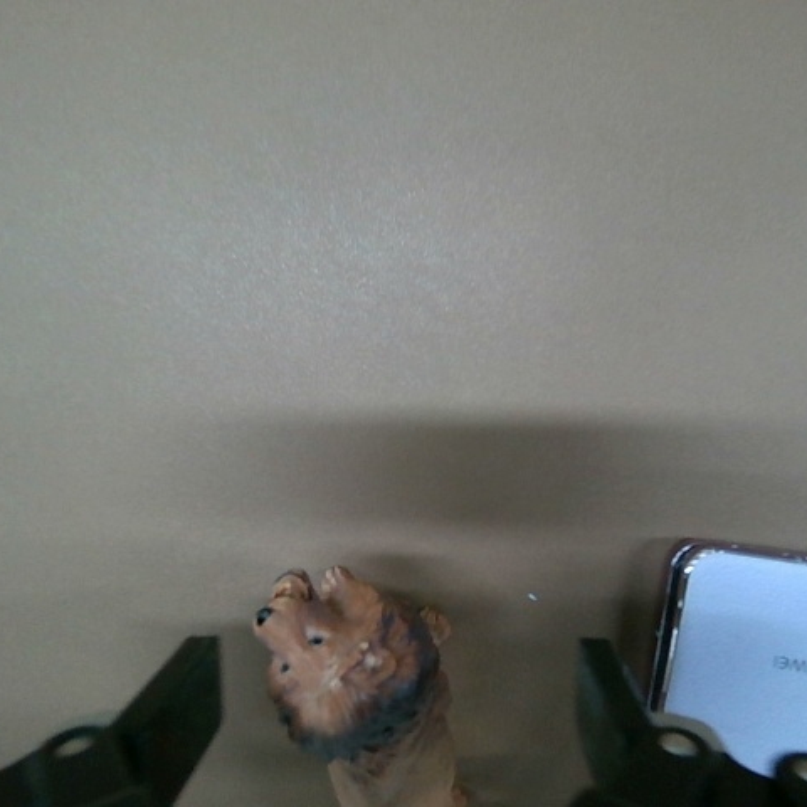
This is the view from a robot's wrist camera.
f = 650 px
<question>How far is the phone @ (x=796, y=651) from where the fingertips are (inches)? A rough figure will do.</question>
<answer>5</answer>
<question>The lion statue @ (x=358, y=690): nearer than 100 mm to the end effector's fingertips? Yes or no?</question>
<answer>yes</answer>
